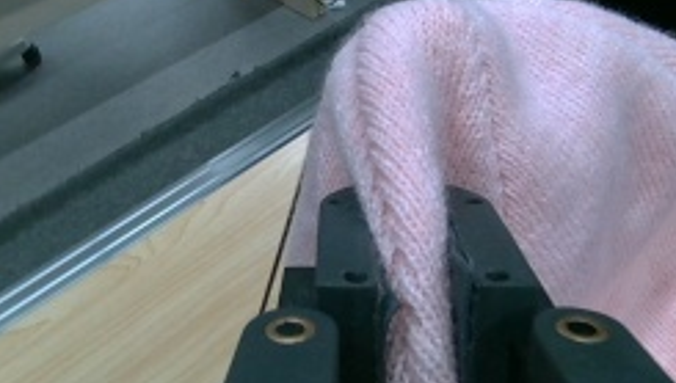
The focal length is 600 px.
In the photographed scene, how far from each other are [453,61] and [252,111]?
1.436 m

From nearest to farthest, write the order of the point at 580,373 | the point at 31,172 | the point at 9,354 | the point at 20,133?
the point at 580,373 → the point at 9,354 → the point at 31,172 → the point at 20,133

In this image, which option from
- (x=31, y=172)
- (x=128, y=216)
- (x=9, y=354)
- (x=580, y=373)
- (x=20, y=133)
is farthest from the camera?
(x=20, y=133)

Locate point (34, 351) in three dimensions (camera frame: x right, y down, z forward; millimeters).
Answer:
(-224, 119, 440)

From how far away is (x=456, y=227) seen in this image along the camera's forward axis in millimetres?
91

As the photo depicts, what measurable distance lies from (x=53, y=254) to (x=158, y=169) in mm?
297

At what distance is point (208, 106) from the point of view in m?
1.547

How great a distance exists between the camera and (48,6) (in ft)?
4.181

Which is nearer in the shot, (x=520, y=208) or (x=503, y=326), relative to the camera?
(x=503, y=326)

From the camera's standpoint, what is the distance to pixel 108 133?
1509mm

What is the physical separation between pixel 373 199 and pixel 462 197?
0.056 feet

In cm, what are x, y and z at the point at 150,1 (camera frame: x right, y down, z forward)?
(-59.9, -60.9, 192.3)

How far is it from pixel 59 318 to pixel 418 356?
44.4 centimetres

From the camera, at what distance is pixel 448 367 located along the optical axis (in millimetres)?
82

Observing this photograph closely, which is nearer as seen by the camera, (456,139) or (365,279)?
(365,279)

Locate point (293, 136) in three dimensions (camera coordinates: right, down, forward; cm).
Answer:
(-10.4, -13.1, 143.3)

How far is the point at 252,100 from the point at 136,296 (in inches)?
44.28

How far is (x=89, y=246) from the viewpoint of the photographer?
1.267m

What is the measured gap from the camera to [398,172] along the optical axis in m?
0.094

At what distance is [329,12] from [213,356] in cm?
152.1

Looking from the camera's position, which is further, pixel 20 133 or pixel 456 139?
pixel 20 133

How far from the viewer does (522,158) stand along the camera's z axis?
0.389 feet

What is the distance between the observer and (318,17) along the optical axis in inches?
70.16
